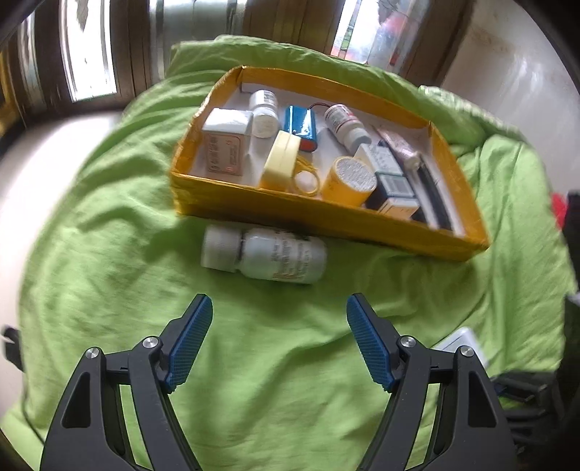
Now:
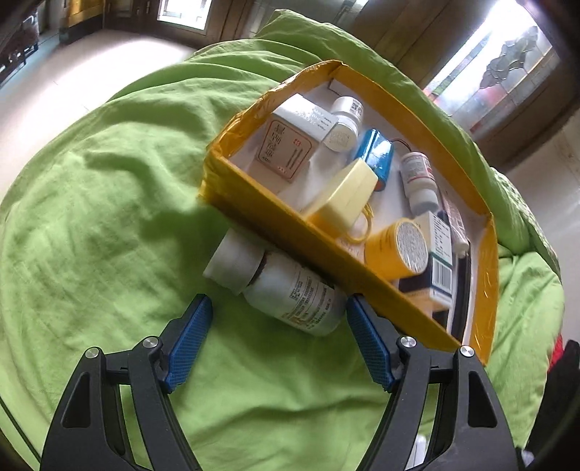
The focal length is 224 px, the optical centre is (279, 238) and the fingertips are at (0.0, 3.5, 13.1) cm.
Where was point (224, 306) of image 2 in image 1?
[230, 283]
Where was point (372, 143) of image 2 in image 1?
[293, 117]
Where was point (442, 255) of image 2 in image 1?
[389, 170]
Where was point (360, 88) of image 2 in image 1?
[267, 79]
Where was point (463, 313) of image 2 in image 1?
[443, 212]
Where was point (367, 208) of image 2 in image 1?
[308, 165]
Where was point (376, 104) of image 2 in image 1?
[285, 85]
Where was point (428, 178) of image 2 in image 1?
[351, 120]
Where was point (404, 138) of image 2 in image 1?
[321, 100]
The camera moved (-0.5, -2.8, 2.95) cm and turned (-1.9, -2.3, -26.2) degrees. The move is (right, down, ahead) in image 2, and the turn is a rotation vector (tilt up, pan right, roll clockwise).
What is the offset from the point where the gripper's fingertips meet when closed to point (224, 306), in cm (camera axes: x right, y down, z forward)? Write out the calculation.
Same point in image 1: (230, 283)
Lens distortion: small
With the camera's turn undone = (230, 283) rotated by (1.9, 2.3, 26.2) degrees = (226, 251)
Shift in y = 251 - 306 = -55 px
Pixels from centre = 251 - 238 = 13 px
Depth = (focal length * move down - pixels from centre * move ahead) / shift = (224 * (-2.8) - 13 * 2.95) / (-55) = (-627.2 - 38.35) / (-55) = -665.55 / (-55) = 12.1 cm
Right of the camera ≈ -3.1 cm
Down from the camera ≈ 3.9 cm
From the fingertips = (right, down, depth) - fingertips = (-3.1, 3.9, 12.1) - (0.0, 3.5, 13.1) = (-3.1, 0.4, -1.0) cm
Would closing now pinch that exact spot? maybe
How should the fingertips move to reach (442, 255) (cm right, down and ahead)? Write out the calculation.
Same point in image 1: (389, 170)
Lens distortion: too large to triangulate
Depth by eye ≈ 14.2 cm
Right of the camera ≈ 12.8 cm
Down from the camera ≈ 1.3 cm
From the fingertips = (right, down, depth) - fingertips = (12.8, 1.3, 14.2) - (0.0, 3.5, 13.1) = (12.8, -2.2, 1.1) cm
Would closing now pinch that exact spot? no
